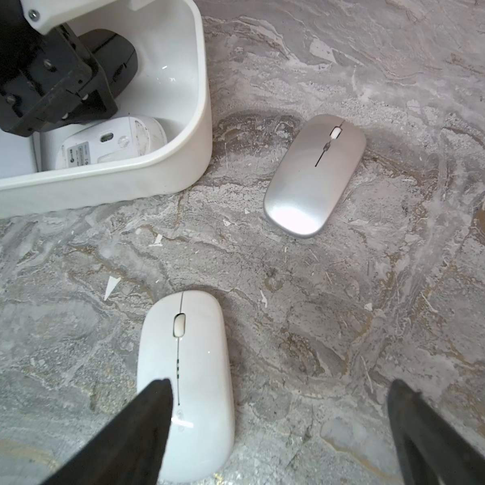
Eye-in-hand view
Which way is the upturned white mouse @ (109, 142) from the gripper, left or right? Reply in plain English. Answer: Left.
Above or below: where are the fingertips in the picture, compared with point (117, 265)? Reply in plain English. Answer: In the picture, the fingertips are below point (117, 265).
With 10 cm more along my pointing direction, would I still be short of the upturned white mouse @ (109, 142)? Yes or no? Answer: Yes.
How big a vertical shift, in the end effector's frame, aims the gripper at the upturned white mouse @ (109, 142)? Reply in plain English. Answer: You need 5.4 cm up.
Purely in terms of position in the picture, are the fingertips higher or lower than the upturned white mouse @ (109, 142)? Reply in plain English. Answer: The fingertips are lower in the picture.
